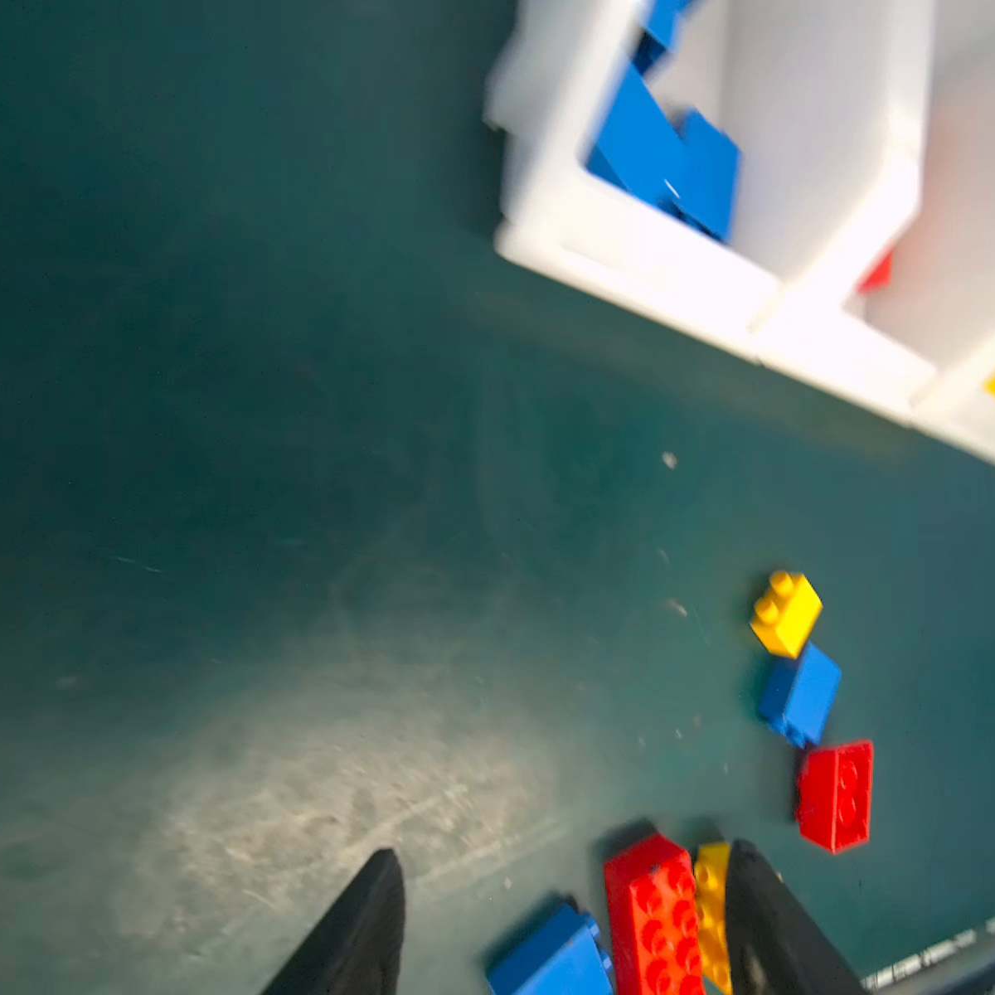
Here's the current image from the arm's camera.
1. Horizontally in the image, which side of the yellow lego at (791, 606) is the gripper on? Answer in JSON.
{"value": "left"}
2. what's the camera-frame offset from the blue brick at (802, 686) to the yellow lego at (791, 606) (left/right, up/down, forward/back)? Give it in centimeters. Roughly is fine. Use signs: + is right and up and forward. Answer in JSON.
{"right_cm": -1, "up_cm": 4, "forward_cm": -1}
